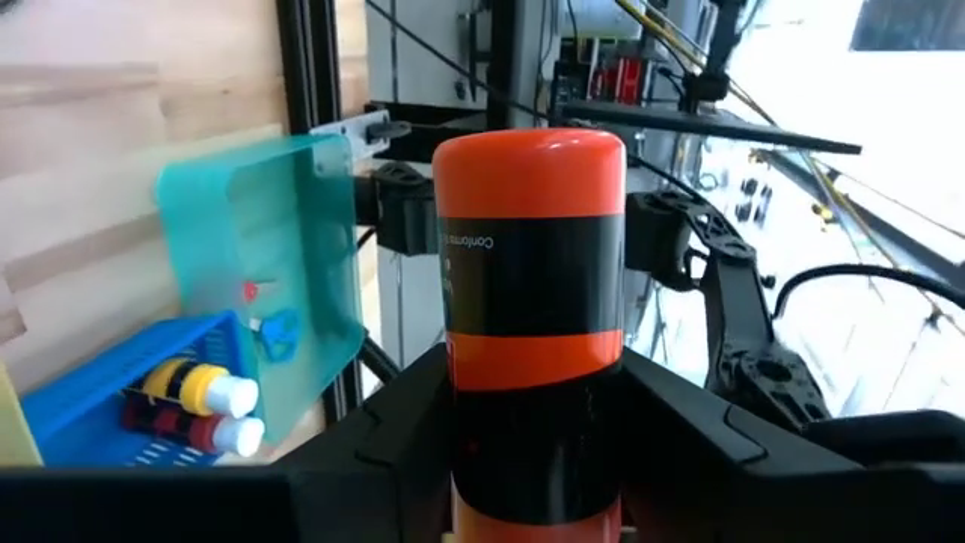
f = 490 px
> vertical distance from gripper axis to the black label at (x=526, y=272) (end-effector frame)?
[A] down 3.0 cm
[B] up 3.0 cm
B
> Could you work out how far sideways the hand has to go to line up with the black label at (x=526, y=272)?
left 0.4 cm
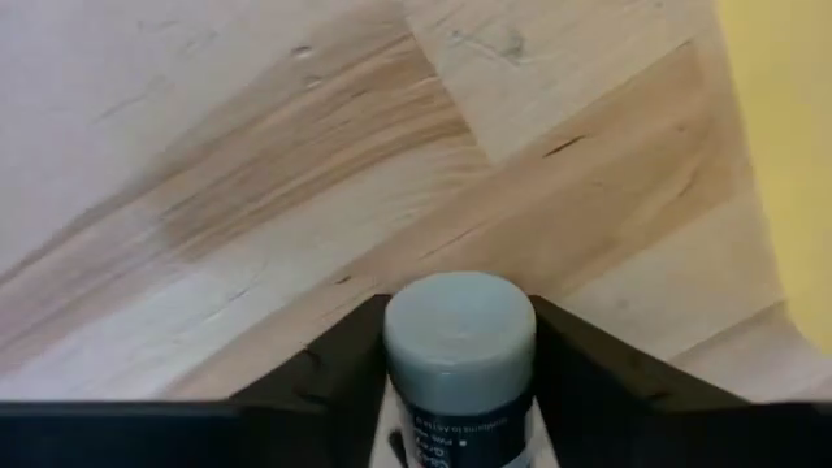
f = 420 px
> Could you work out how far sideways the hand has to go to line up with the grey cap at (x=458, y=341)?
left 0.3 cm
